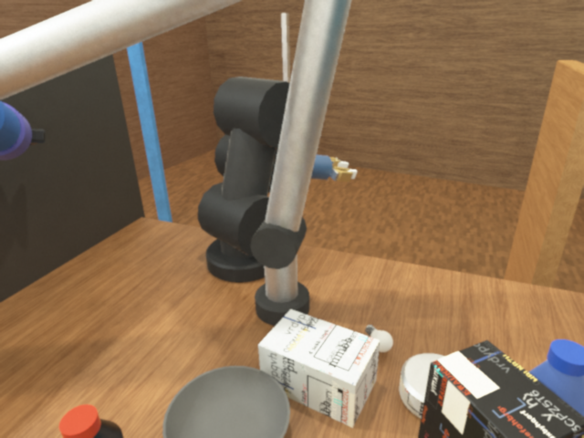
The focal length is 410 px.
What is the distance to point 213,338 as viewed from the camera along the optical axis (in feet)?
2.004

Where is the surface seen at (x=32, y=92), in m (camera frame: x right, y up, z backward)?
(-0.450, 0.219, -0.704)

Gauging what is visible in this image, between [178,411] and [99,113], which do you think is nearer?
[178,411]

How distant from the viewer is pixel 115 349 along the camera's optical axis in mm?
596

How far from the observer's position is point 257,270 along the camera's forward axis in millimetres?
735

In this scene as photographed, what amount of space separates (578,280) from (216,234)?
234.0 centimetres

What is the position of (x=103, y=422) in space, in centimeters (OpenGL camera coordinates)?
(-17.1, -18.4, -36.9)

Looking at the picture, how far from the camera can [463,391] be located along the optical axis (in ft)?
1.062

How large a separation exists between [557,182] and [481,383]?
114.7 centimetres

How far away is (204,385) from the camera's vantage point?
1.663 ft

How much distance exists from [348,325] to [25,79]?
0.523 metres

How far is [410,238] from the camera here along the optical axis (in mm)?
2753

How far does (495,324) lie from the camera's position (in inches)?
24.62

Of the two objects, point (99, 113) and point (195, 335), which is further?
point (99, 113)

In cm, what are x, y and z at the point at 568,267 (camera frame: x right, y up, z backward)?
(162.9, -28.7, -239.1)

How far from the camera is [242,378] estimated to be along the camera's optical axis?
1.695 feet

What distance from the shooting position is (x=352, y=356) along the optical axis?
1.571ft

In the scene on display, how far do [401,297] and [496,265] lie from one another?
6.683ft

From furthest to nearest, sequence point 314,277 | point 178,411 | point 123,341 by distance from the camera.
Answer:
point 314,277
point 123,341
point 178,411

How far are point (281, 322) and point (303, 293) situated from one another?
120mm

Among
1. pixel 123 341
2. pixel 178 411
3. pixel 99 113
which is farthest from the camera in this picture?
pixel 99 113

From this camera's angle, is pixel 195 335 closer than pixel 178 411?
No

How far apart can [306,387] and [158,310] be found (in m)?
0.308
